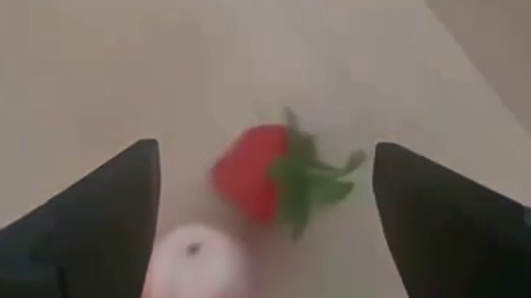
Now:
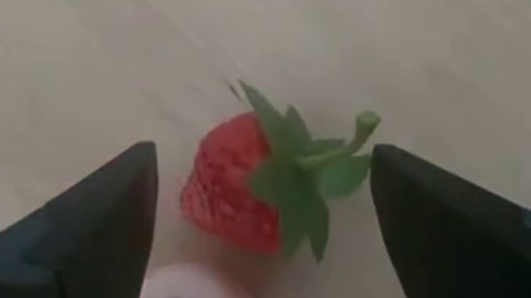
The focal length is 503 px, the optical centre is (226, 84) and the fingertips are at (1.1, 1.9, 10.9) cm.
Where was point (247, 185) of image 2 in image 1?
[263, 171]
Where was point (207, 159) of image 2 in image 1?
[238, 150]
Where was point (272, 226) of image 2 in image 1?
[275, 205]
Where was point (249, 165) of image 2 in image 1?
[267, 158]
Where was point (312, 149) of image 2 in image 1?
[315, 164]
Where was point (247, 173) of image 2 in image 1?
[265, 163]
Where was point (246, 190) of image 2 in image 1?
[263, 175]
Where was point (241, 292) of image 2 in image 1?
[245, 248]
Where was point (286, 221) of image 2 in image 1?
[285, 207]
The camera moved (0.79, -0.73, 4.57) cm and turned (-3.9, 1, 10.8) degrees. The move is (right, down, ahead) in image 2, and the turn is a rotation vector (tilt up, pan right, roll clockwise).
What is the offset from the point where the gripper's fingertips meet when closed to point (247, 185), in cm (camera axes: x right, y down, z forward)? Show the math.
Same point in image 1: (263, 171)
Lens distortion: small
With the camera's turn undone = (263, 171) rotated by (3.9, -1, -10.8) degrees = (266, 129)
Shift in y = 129 - 185 = -56 px
Pixels from centre = 129 - 84 = 45 px
Depth = (focal length * move down - pixels from centre * move ahead) / shift = (503 * (-0.73) - 45 * 4.57) / (-56) = (-367.19 - 205.65) / (-56) = -572.84 / (-56) = 10.2 cm
Right of the camera = (x - centre x) * depth / focal length = (247 - 226) * 10.2 / 503 = 0.4 cm
Down from the camera = (y - centre y) * depth / focal length = (185 - 84) * 10.2 / 503 = 2.0 cm
Offset = (right, down, depth) - fingertips = (0.4, 2.0, 10.2) - (1.1, 1.9, 10.9) = (-0.7, 0.1, -0.7) cm
Between the fingers? yes
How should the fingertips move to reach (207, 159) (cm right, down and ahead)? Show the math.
Same point in image 1: (238, 150)
Lens distortion: small
With the camera's turn undone = (238, 150) rotated by (3.9, -1, -10.8) degrees = (238, 113)
Shift in y = 113 - 159 = -46 px
Pixels from centre = 113 - 84 = 29 px
Depth = (focal length * move down - pixels from centre * move ahead) / shift = (503 * (-0.73) - 29 * 4.57) / (-46) = (-367.19 - 132.53) / (-46) = -499.72 / (-46) = 10.9 cm
Right of the camera = (x - centre x) * depth / focal length = (207 - 226) * 10.9 / 503 = -0.4 cm
Down from the camera = (y - centre y) * depth / focal length = (159 - 84) * 10.9 / 503 = 1.6 cm
Offset = (right, down, depth) - fingertips = (-0.4, 1.6, 10.9) - (1.1, 1.9, 10.9) = (-1.5, -0.3, 0.0) cm
Between the fingers? yes
